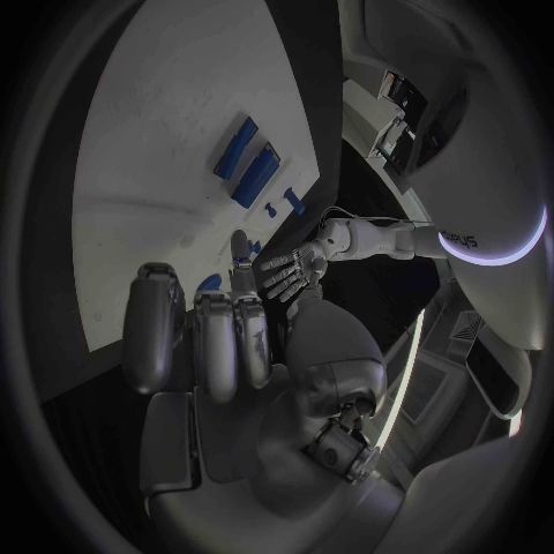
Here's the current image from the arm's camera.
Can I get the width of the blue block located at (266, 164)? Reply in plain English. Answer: Width-wise, the blue block located at (266, 164) comes in at 1.1 inches.
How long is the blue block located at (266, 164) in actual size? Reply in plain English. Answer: Measured end to end, the blue block located at (266, 164) is approximately 2.7 inches.
